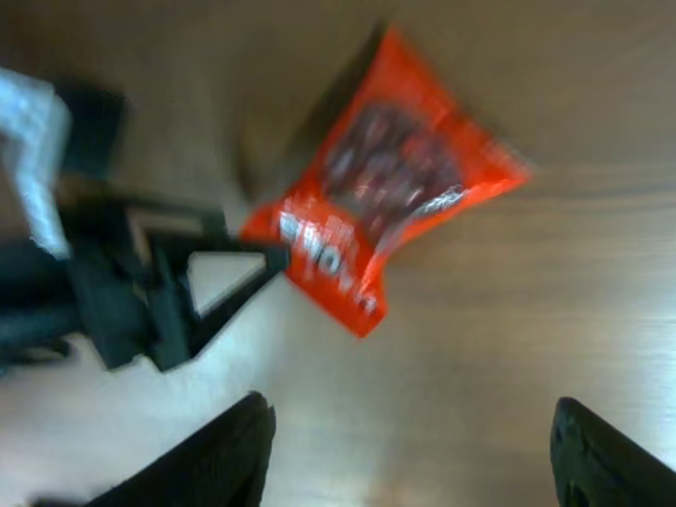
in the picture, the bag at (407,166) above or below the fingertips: above
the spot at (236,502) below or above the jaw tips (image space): below
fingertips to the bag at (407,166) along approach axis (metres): 0.192
